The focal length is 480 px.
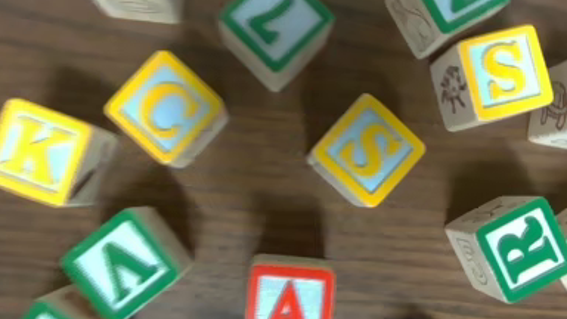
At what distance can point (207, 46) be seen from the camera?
7.91 inches

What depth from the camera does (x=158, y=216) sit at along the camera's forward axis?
0.188 metres

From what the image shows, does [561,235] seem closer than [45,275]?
Yes

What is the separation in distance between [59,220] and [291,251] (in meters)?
0.094

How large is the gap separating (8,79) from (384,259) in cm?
17.0

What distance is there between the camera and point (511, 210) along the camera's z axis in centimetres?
17.0

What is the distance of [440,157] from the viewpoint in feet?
0.655

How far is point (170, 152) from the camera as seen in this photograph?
167 mm

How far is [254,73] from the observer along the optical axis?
197 millimetres

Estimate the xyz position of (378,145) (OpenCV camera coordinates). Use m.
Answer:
(0.034, -0.005, 0.169)

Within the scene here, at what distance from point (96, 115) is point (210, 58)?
5.2 centimetres

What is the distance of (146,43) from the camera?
20.0 centimetres

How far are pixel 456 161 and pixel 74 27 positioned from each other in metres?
0.167

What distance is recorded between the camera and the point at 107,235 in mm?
164

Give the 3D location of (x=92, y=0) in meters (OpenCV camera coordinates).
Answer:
(-0.078, -0.064, 0.201)

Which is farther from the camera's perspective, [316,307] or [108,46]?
[108,46]

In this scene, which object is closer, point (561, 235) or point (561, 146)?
point (561, 235)

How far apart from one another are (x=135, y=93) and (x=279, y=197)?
69 millimetres

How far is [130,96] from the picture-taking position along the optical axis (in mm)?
168

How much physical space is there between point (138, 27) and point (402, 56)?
0.360ft

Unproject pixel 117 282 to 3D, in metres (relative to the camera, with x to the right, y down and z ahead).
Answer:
(-0.057, 0.042, 0.162)
